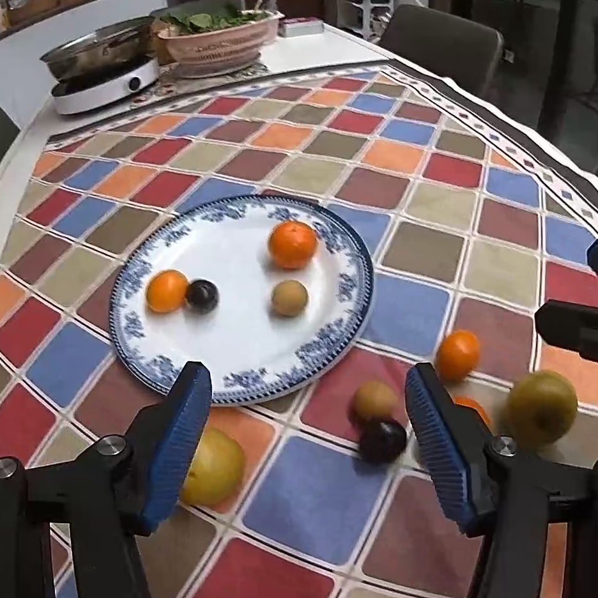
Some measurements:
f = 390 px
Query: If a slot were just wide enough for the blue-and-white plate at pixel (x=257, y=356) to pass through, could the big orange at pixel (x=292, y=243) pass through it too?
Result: yes
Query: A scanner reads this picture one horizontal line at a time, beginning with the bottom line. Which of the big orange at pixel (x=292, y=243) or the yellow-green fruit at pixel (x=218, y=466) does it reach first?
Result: the yellow-green fruit
